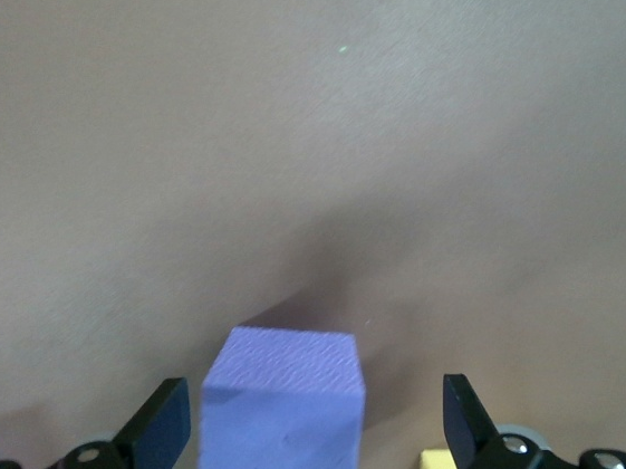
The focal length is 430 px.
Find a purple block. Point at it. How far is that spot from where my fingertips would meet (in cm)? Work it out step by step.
Where the fingertips would meet: pixel (316, 383), depth ≈ 16.4 cm
Purple block: pixel (283, 391), depth ≈ 16.3 cm
Ahead = object depth - fingertip depth = 16.3 - 16.4 = -0.1 cm
Right of the fingertips ≈ -1.2 cm
Down from the fingertips ≈ 0.3 cm
Distance = sqrt(ahead^2 + right^2 + down^2) = sqrt((-0.1)^2 + (-1.2)^2 + 0.3^2) = 1.2 cm
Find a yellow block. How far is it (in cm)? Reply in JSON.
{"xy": [437, 465], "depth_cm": 22.1}
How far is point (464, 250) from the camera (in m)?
0.214
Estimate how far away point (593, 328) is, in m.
0.223
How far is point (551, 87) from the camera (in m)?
0.205
